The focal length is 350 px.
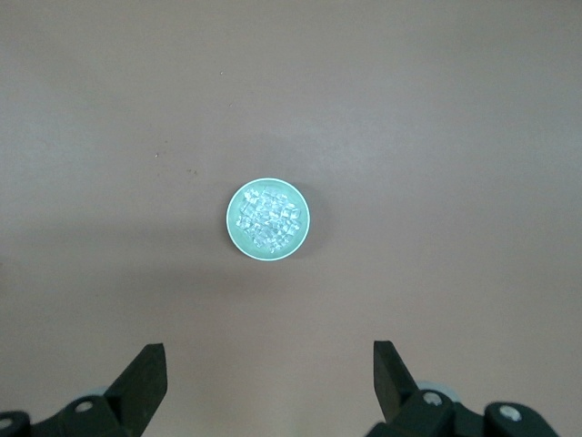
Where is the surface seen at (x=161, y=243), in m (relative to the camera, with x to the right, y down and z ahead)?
(-0.233, 0.042, 0.621)

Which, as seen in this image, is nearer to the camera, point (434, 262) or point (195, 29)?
point (195, 29)

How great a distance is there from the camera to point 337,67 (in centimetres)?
60.0

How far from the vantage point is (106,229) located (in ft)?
2.02

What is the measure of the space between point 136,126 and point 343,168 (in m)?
0.36

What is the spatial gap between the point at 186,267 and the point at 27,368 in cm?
34.9

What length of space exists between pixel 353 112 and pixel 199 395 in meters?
0.59

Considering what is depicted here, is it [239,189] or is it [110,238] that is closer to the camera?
[239,189]

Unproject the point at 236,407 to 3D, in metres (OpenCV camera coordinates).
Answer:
(-0.106, 0.353, 0.658)

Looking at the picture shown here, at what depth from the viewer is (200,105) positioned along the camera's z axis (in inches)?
23.58

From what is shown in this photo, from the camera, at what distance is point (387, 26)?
0.59 m

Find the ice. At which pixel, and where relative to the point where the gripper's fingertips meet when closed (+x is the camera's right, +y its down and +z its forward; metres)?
(266, 218), offset (-0.034, -0.063, 0.435)

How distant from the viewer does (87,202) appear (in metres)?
0.61

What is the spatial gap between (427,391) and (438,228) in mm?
571

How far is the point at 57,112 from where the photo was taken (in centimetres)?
59.2

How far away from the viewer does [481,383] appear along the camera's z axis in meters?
0.67

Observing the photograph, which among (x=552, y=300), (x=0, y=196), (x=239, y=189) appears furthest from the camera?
(x=552, y=300)

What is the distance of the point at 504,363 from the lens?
26.22 inches
